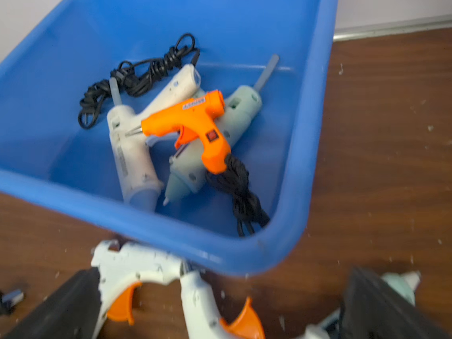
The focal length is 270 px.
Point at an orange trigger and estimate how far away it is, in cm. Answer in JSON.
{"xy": [246, 328], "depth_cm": 21.6}
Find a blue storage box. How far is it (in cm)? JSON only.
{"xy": [11, 143], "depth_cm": 35.4}
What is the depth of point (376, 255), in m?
0.247
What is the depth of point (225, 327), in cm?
22.1
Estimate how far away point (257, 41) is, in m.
0.367
